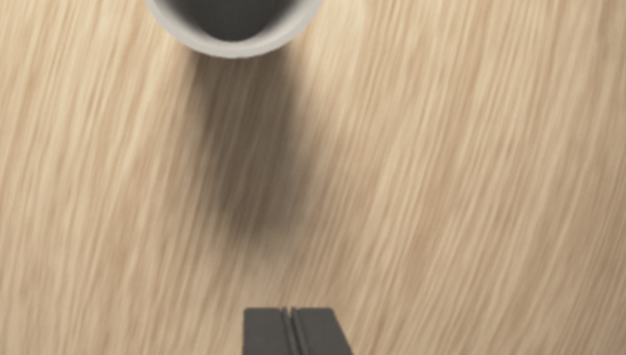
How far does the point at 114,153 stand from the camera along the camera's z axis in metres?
0.266

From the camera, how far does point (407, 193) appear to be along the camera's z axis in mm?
298

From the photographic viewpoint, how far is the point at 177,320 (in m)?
0.288

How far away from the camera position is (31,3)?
0.795ft

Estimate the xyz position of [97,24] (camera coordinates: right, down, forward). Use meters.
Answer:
(-0.119, -0.085, 0.252)

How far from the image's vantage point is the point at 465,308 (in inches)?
12.56

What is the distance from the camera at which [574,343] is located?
34.4cm

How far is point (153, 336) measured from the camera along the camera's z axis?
0.944ft

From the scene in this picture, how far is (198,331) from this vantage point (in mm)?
292

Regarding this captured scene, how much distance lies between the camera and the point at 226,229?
0.930ft
